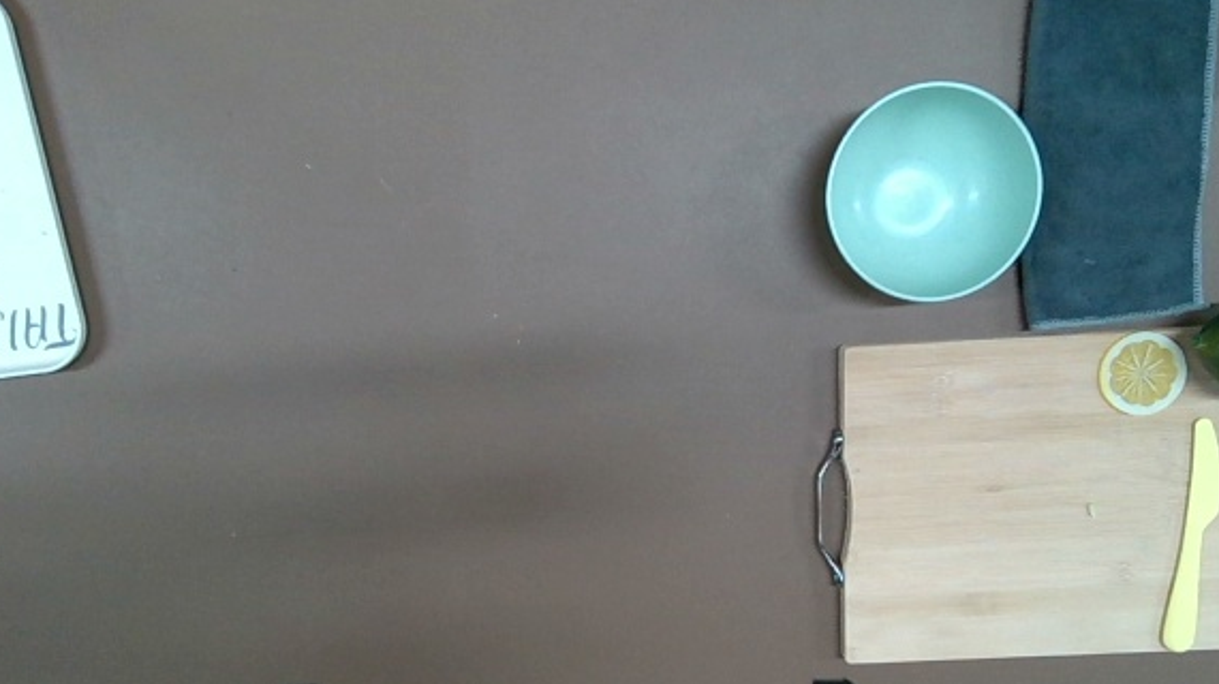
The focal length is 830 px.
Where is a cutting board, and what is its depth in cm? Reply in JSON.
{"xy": [1006, 496], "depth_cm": 58.3}
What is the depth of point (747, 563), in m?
0.607
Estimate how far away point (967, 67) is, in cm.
54.4
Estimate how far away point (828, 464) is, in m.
0.589
